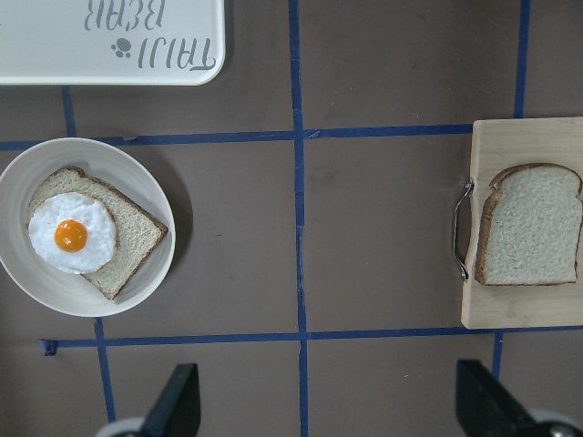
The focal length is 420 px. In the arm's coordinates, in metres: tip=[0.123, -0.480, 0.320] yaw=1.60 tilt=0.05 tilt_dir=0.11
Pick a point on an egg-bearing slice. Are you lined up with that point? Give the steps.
Egg-bearing slice: pixel (71, 227)
Where the gripper would land: (303, 224)
Gap right in the image ≈ -0.247 m
Gap up in the image ≈ 0.007 m
Image right, in the arm's axes = (cos(yaw), sin(yaw)) = (cos(1.60), sin(1.60)) = (-0.029, 1.000)
Image up, in the arm's axes = (-sin(yaw), cos(yaw)) = (-1.000, -0.029)
Move = gap right * image right + gap up * image up = -0.247 * (-0.029, 1.000) + 0.007 * (-1.000, -0.029) = (0.000, -0.247) m
Target = tip + move = (0.123, -0.480) + (0.000, -0.247) = (0.123, -0.727) m
Distance to move = sqrt(0.000^2 + (-0.247)^2) = 0.247 m
Lined up (within 0.02 m)? 0.247 >= 0.02, so no
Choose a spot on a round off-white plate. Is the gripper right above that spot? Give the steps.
Round off-white plate: pixel (64, 291)
Where the gripper would land: (303, 224)
Gap right in the image ≈ -0.273 m
Gap up in the image ≈ -0.071 m
Image right, in the arm's axes = (cos(yaw), sin(yaw)) = (cos(1.60), sin(1.60)) = (-0.029, 1.000)
Image up, in the arm's axes = (-sin(yaw), cos(yaw)) = (-1.000, -0.029)
Move = gap right * image right + gap up * image up = -0.273 * (-0.029, 1.000) + (-0.071) * (-1.000, -0.029) = (0.079, -0.271) m
Target = tip + move = (0.123, -0.480) + (0.079, -0.271) = (0.202, -0.751) m
Distance to move = sqrt(0.079^2 + (-0.271)^2) = 0.282 m
Lined up (within 0.02 m)? 0.282 >= 0.02, so no
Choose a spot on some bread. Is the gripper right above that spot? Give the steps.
Bread: pixel (533, 209)
Where the gripper would land: (303, 224)
Gap right in the image ≈ 0.247 m
Gap up in the image ≈ 0.016 m
Image right, in the arm's axes = (cos(yaw), sin(yaw)) = (cos(1.60), sin(1.60)) = (-0.029, 1.000)
Image up, in the arm's axes = (-sin(yaw), cos(yaw)) = (-1.000, -0.029)
Move = gap right * image right + gap up * image up = 0.247 * (-0.029, 1.000) + 0.016 * (-1.000, -0.029) = (-0.023, 0.247) m
Target = tip + move = (0.123, -0.480) + (-0.023, 0.247) = (0.100, -0.233) m
Distance to move = sqrt((-0.023)^2 + 0.247^2) = 0.248 m
Lined up (within 0.02 m)? 0.248 >= 0.02, so no
